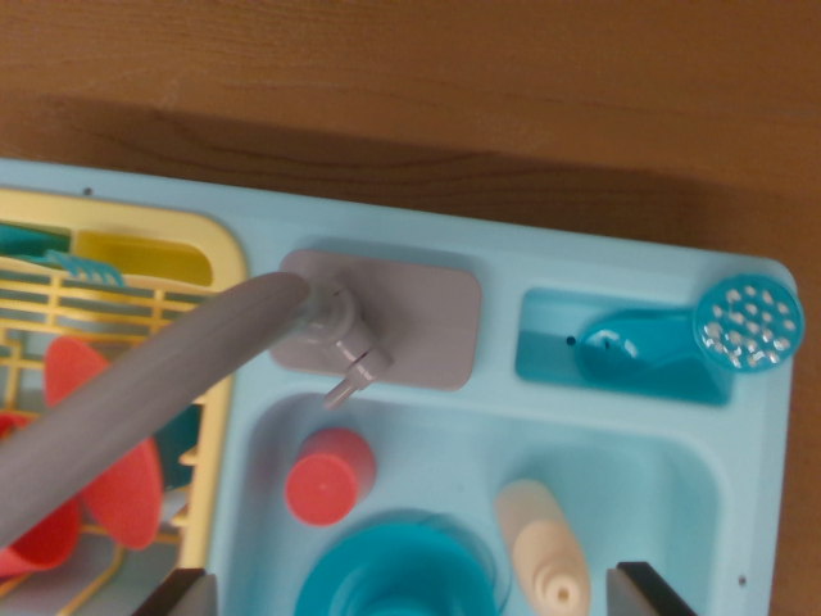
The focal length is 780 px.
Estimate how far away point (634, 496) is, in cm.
39.5
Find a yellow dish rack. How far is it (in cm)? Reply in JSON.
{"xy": [194, 244], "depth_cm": 32.5}
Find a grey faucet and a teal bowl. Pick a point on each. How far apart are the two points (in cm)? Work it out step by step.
Grey faucet: at (141, 404), depth ≈ 16.5 cm
Teal bowl: at (403, 570), depth ≈ 37.5 cm
Gap across the image ≈ 11.5 cm
Depth gap = 37.5 − 16.5 = 21.0 cm
Distance = √(gap across the image² + depth gap²) = √(11.5² + 21.0²) = 23.9 cm
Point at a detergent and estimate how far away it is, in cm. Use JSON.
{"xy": [545, 548], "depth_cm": 30.4}
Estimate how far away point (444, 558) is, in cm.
37.7
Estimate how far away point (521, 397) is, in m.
0.330
